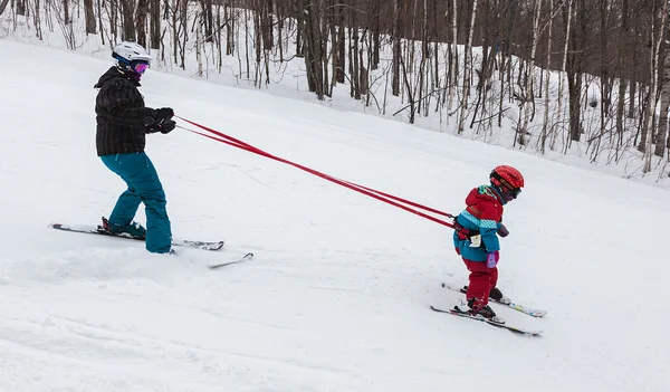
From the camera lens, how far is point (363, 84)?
2055cm

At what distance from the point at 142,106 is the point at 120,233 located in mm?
1290

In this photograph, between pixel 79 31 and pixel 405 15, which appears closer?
pixel 405 15

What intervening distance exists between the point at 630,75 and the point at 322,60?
16.0 m

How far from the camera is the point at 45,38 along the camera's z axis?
21.7m

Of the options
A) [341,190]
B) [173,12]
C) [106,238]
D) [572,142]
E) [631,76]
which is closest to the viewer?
[106,238]

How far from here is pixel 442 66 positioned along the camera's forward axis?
2816cm

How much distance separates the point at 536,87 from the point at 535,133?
7336 millimetres

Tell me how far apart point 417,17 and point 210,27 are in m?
8.96

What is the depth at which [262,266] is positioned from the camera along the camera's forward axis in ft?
16.4

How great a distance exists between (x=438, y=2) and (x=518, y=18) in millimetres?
4322

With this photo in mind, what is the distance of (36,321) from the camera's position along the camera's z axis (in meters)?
3.29

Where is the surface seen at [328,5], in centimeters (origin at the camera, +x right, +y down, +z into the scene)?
(-21, -644, 1898)

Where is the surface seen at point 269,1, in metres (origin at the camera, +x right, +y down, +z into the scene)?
(-2.54, -7.55, 21.88)

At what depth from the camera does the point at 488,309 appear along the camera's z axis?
463cm

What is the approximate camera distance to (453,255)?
20.0 feet

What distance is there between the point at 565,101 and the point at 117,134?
27.0 m

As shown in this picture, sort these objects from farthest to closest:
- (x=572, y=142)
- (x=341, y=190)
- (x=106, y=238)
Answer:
1. (x=572, y=142)
2. (x=341, y=190)
3. (x=106, y=238)

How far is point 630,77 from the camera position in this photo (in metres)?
26.3

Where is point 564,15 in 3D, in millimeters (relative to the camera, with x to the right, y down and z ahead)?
(7735, -6098, 18984)

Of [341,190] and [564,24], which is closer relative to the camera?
[341,190]

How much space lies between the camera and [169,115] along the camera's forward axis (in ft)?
15.2
